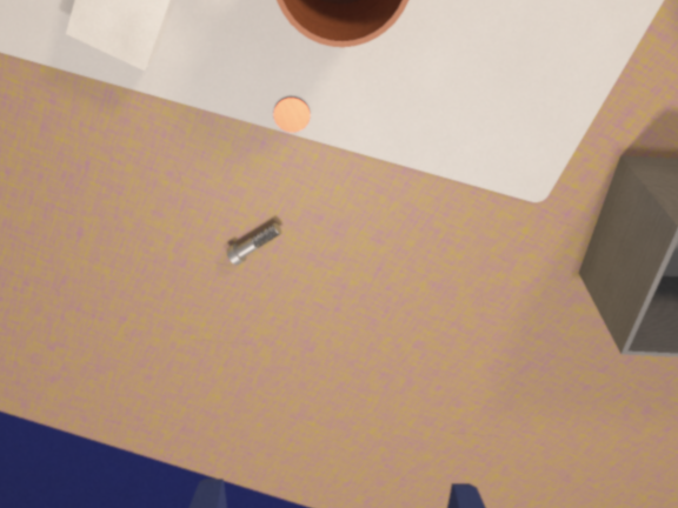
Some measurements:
Q1. The bolt at <252, 245> and point <465, 8>: which one is nearer to the camera?
A1. point <465, 8>

Q2. Point <138, 436>: less than 1.4 meters from camera?
A2. yep

Q3. how far is the bolt at <252, 245> from point <596, 195> in real life
Give it in meters. Roughly is fine.
A3. 0.25 meters

Q4. Depth order question: does point <491, 46> come after point <596, 195> going away from the camera?
A4. nope

Q5. Which is more close to camera, the coin at <292, 114> or point <340, 474>?
A5. the coin at <292, 114>

Q6. Estimate how far from the lens point <524, 146> is. Give it in meters. Roughly is fine.
A6. 0.44 meters

Q7. Camera distance of point <571, 278>, in meters? Roughly is fine.
A7. 0.50 meters

Q8. Could you work out the distance between point <571, 278> and the coin at <292, 114>, in meters? Roughly is fine.
A8. 0.25 meters

